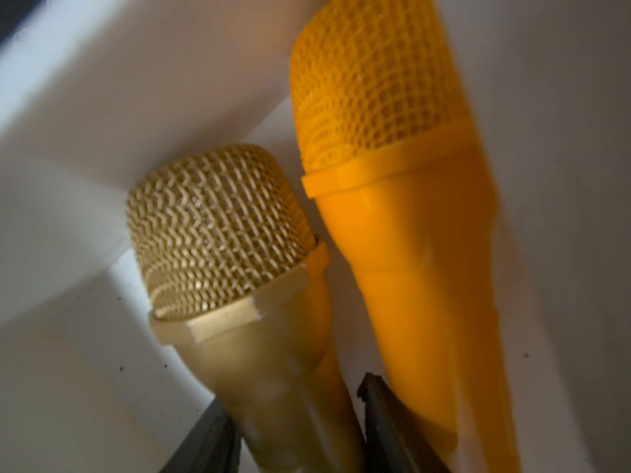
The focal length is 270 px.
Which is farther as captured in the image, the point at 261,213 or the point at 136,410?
the point at 136,410

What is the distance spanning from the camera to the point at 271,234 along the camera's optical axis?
0.209 feet

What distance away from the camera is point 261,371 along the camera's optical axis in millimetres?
63

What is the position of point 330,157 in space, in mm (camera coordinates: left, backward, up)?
(-3, -62, 17)

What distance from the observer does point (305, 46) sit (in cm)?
6.1

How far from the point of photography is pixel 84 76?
0.042 m

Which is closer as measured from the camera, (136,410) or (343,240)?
(343,240)

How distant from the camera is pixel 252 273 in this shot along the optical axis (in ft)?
0.200

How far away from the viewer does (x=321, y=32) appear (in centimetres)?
5.8

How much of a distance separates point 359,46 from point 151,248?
63 millimetres

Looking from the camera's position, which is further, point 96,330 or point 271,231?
point 96,330

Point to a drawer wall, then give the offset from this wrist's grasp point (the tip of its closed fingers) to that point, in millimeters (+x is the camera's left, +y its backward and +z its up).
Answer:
[60,164], offset (51, 44, 65)

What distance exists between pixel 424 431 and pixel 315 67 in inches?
3.55

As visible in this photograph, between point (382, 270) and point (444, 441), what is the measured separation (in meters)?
0.047

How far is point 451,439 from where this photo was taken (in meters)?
0.071

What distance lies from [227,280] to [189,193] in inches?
0.81

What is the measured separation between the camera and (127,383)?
107 millimetres

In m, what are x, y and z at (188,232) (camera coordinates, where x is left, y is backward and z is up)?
(0.030, -0.060, 0.001)
